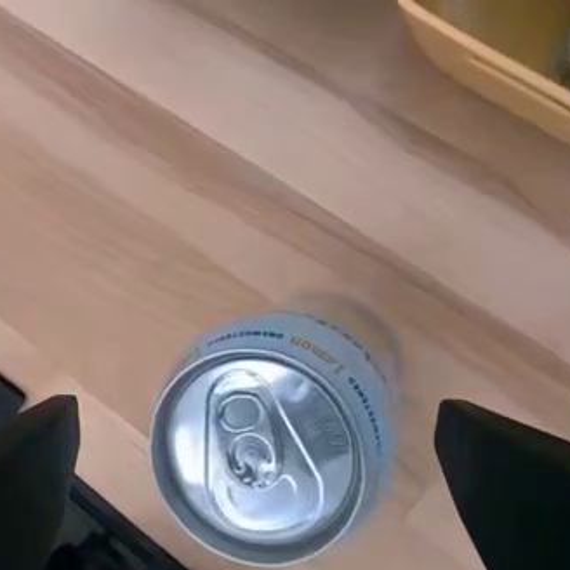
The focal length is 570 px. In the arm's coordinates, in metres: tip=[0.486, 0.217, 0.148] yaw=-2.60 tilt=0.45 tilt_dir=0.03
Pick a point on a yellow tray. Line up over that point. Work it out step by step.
Yellow tray: pixel (499, 58)
Going straight down, the gripper lands at: (282, 390)
Offset right in the image ≈ 0.042 m
Offset up in the image ≈ 0.080 m
Image right, in the arm's axes = (cos(yaw), sin(yaw)) = (cos(-2.60), sin(-2.60)) = (-0.857, -0.516)
Image up, in the arm's axes = (-sin(yaw), cos(yaw)) = (0.516, -0.857)
Move = offset right × image right + offset up × image up = 0.042 × (-0.857, -0.516) + 0.080 × (0.516, -0.857) = (0.005, -0.090) m
New position = tip + move = (0.486, 0.217) + (0.005, -0.090) = (0.491, 0.127) m
Length of the move = √(0.005² + (-0.090)²) = 0.090 m
Already lined up (within 0.02 m)? 0.090 ≥ 0.02, so no
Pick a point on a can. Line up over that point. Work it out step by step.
Can: pixel (270, 435)
Going straight down, the gripper lands at: (282, 390)
Offset right in the image ≈ -0.003 m
Offset up in the image ≈ -0.010 m
Image right, in the arm's axes = (cos(yaw), sin(yaw)) = (cos(-2.60), sin(-2.60)) = (-0.857, -0.516)
Image up, in the arm's axes = (-sin(yaw), cos(yaw)) = (0.516, -0.857)
Move = offset right × image right + offset up × image up = -0.003 × (-0.857, -0.516) + (-0.010) × (0.516, -0.857) = (-0.003, 0.010) m
New position = tip + move = (0.486, 0.217) + (-0.003, 0.010) = (0.483, 0.227) m
Length of the move = √((-0.003)² + 0.010²) = 0.010 m
Already lined up (within 0.02 m)? 0.010 < 0.02, so yes
